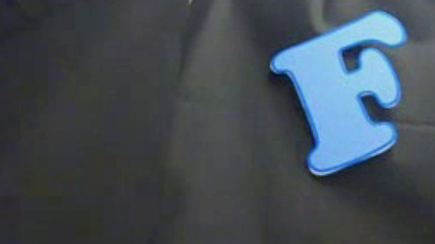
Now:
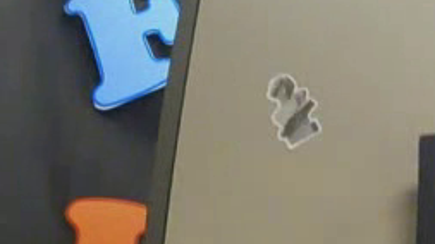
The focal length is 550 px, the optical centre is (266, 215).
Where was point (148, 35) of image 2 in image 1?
[363, 96]
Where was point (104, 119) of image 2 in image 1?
[320, 185]
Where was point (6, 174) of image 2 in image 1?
[223, 238]
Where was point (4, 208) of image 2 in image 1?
out of view
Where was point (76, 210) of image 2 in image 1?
out of view
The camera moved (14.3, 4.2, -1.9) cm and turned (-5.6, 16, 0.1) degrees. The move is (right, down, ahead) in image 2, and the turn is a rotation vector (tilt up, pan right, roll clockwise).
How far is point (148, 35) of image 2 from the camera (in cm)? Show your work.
Same point in image 1: (363, 96)
Lens distortion: too large to triangulate
Depth: about 107.1 cm
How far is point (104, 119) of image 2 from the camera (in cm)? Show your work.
Same point in image 1: (320, 185)
Lens distortion: too large to triangulate
Depth: about 101.6 cm
